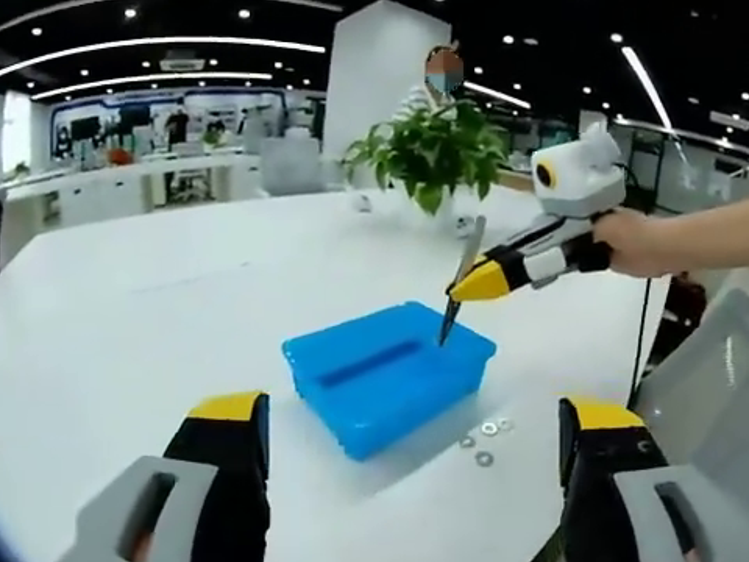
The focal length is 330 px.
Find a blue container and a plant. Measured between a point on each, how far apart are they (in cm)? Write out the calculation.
Blue container: pixel (376, 375), depth ≈ 31.4 cm
Plant: pixel (447, 149), depth ≈ 70.2 cm
Offset across the image ≈ 35.3 cm
Depth offset = 70.2 - 31.4 = 38.8 cm
Distance = √(offset across the image² + depth offset²) = √(35.3² + 38.8²) = 52.5 cm
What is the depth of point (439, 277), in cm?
57.5
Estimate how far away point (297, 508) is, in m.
0.161
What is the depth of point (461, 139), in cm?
71.0
